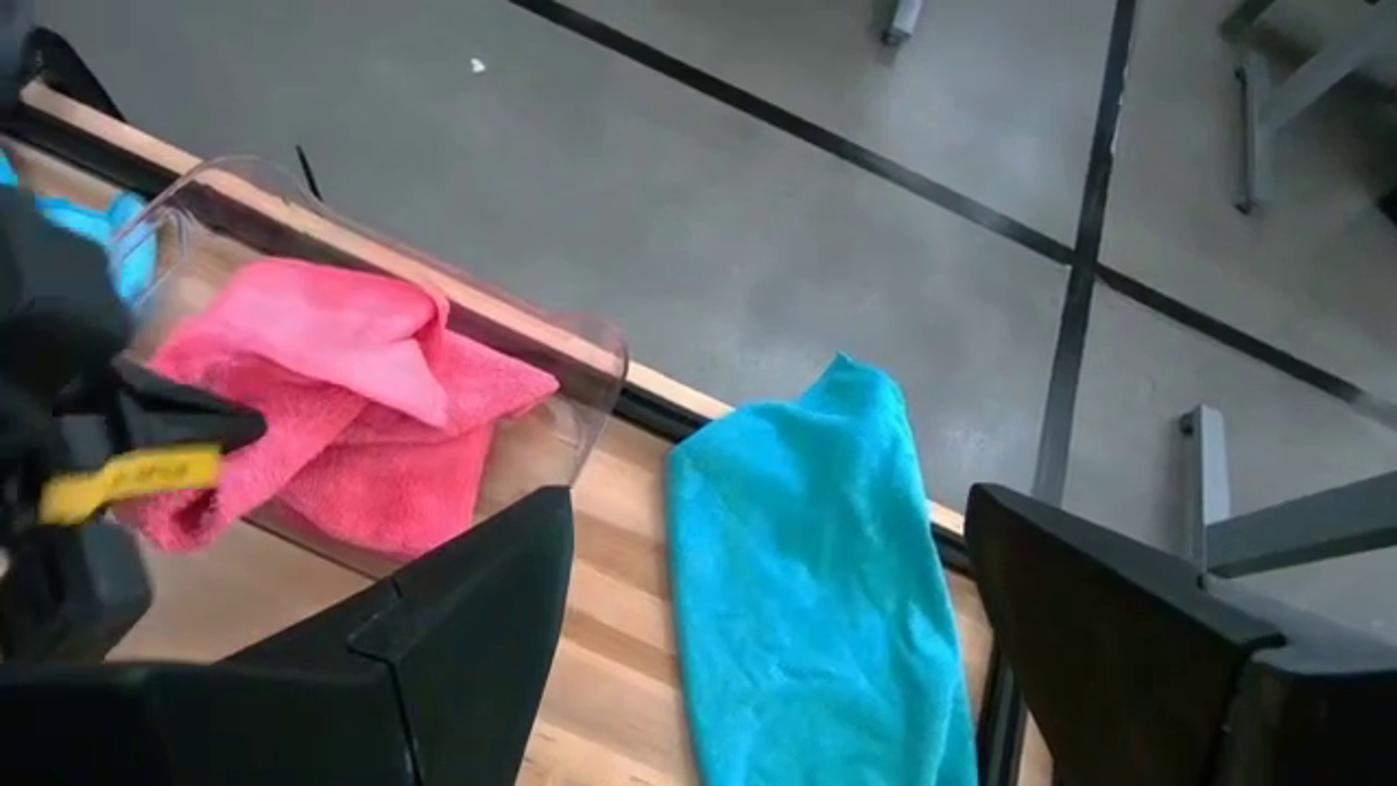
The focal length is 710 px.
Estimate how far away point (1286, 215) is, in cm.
218.5
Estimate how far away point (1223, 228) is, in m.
2.089
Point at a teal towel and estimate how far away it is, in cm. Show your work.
Position in the image: (826, 701)
Edges: (677, 612), (937, 565)
Apparent size = √((937 - 677)² + (612 - 565)²) = 264 px
True size ≈ 16.9 cm
Distance = focal length × true size / apparent size = 710 × 16.9 / 264 = 45.5 cm
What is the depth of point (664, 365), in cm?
148.3
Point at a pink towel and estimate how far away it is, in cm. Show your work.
Position in the image: (321, 346)
Edges: (327, 533), (370, 276)
Apparent size = √((370 - 327)² + (533 - 276)²) = 261 px
True size ≈ 15.5 cm
Distance = focal length × true size / apparent size = 710 × 15.5 / 261 = 42.2 cm
